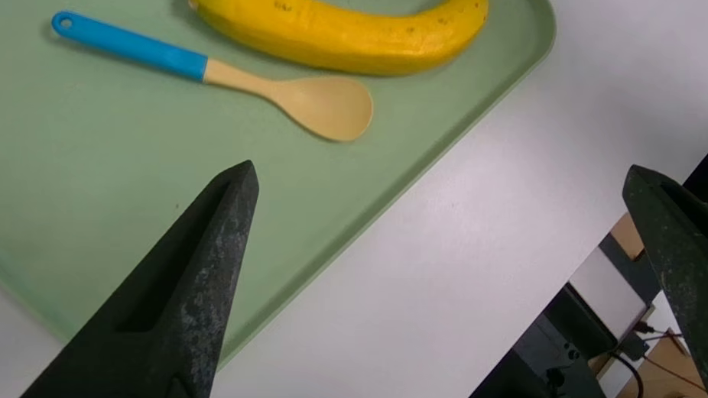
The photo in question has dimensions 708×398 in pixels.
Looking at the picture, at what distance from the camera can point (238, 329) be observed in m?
0.306

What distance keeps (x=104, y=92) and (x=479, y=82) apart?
23.9cm

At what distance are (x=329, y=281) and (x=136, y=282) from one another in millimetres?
239

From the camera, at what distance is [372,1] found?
1.086 ft

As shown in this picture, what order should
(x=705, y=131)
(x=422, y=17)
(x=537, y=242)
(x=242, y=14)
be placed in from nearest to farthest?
(x=242, y=14), (x=422, y=17), (x=537, y=242), (x=705, y=131)

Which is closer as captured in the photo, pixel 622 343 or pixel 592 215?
pixel 592 215

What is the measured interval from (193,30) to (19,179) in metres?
0.126

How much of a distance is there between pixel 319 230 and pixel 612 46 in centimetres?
27.7

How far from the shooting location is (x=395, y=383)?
32.8 cm

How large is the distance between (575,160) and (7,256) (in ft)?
1.213

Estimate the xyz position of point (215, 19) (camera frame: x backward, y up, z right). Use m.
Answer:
(-0.285, 0.101, -0.077)

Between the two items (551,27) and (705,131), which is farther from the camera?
(705,131)

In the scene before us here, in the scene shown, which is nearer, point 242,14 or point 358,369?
point 242,14

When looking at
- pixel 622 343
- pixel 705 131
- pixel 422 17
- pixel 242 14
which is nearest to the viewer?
pixel 242 14

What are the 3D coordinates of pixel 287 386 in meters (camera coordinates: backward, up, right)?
(-0.312, -0.117, -0.041)

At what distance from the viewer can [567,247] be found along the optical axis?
14.23 inches

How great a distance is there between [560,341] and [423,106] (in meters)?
0.304

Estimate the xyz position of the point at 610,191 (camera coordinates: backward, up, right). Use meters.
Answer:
(-0.371, 0.006, 0.203)

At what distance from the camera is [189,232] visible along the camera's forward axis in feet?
0.316

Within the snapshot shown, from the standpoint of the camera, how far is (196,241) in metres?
0.097

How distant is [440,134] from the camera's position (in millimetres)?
339

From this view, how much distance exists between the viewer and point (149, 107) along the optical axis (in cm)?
29.9

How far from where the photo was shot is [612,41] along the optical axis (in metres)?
0.377
